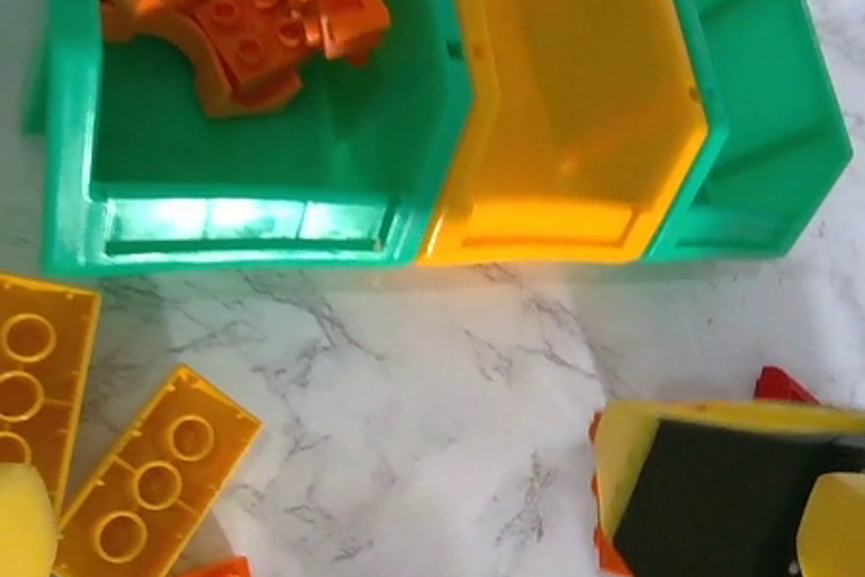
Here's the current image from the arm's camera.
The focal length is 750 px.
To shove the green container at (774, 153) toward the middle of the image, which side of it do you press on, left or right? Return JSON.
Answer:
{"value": "right"}
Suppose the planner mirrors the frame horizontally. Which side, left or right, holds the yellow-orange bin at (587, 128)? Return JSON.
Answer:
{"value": "left"}
